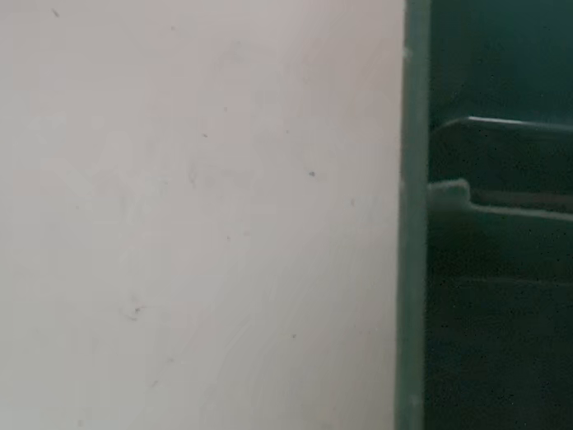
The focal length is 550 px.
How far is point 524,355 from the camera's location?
166 mm

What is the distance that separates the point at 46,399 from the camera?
7.08 inches

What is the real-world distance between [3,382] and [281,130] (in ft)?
0.370

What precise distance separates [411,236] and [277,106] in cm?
11.4

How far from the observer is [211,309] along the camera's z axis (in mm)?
183

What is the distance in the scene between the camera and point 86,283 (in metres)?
0.189

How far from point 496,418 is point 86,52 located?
177mm

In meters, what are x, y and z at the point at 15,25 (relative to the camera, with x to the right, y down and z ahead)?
(-0.085, -0.055, 0.217)

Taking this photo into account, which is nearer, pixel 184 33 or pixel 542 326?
pixel 542 326

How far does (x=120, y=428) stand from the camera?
0.175m

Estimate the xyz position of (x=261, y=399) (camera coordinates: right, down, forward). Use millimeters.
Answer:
(-7, 55, 174)

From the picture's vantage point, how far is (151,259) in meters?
0.190

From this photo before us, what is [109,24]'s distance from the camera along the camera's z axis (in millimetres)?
215

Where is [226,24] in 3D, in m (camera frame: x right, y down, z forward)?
(-0.018, -0.060, 0.212)

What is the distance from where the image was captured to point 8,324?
187mm

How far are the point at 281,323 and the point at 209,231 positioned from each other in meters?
0.037

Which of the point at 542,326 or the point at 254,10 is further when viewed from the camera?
the point at 254,10

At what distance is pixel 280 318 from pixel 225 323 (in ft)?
0.057

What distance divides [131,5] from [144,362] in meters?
0.114

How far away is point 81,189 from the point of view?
19.8cm
